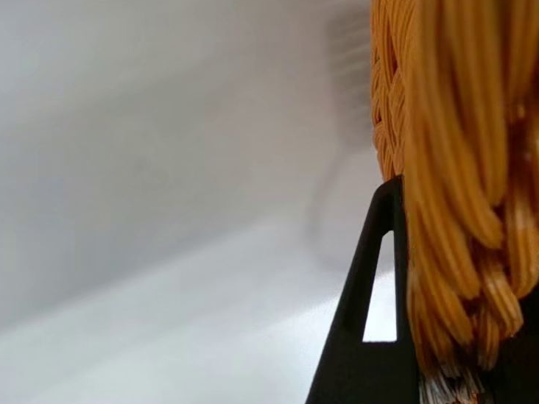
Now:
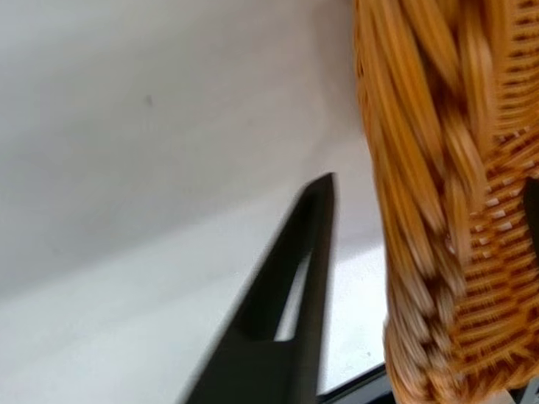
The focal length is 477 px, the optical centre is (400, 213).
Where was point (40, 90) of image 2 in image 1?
[39, 163]
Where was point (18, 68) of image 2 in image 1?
[21, 145]
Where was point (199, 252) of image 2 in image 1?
[189, 300]
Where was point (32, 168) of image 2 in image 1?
[33, 230]
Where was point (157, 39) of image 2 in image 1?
[142, 114]
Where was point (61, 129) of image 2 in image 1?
[58, 195]
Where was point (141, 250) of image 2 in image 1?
[134, 300]
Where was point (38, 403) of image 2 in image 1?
out of view
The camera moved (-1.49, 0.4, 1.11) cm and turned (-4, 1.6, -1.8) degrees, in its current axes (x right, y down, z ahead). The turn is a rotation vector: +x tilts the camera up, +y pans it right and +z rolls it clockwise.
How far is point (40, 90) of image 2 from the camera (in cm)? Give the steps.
Same point in image 1: (39, 163)
Lens distortion: too large to triangulate
Depth ≈ 11.4 cm
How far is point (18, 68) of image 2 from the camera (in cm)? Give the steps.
Same point in image 1: (21, 145)
Lens distortion: too large to triangulate
Depth ≈ 10.8 cm
